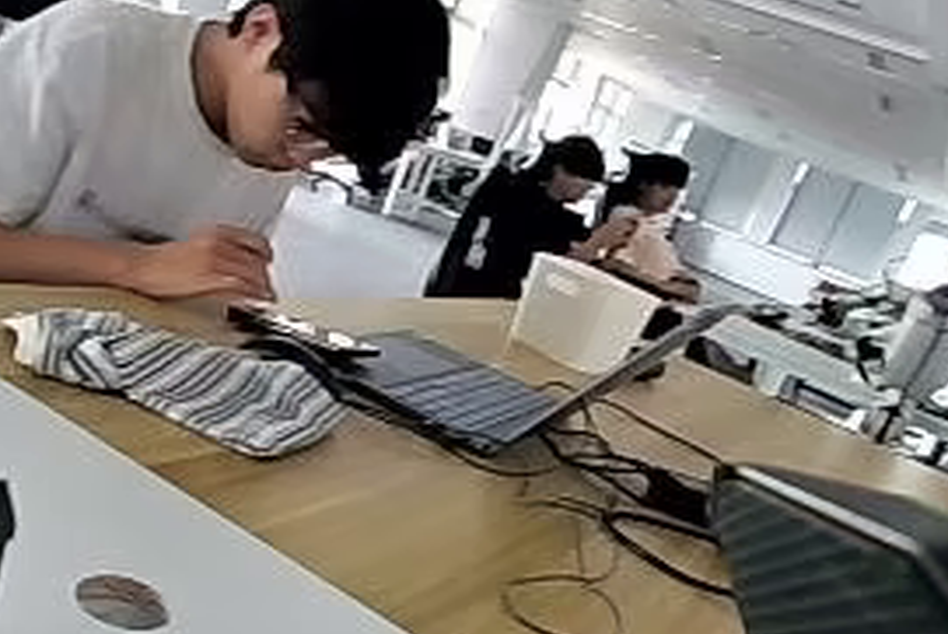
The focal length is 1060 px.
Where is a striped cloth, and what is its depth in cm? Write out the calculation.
Position in the image: (253, 404)
Opposite edges: (15, 337), (332, 426)
Size in the image = √((332 − 15)² + (426 − 337)²) = 329 px
True size ≈ 23.6 cm
Distance = focal length × true size / size in the image = 1060 × 23.6 / 329 = 76.0 cm
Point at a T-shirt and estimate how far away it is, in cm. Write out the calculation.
Position in the image: (75, 131)
Opposite edges: (77, 236), (123, 6)
Size in the image = √((123 − 77)² + (236 − 6)²) = 235 px
True size ≈ 22.1 cm
Distance = focal length × true size / size in the image = 1060 × 22.1 / 235 = 99.7 cm
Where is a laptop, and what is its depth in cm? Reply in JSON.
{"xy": [463, 401], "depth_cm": 99.4}
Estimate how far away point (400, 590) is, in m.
0.635
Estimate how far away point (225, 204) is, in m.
1.081
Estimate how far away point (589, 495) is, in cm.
90.4
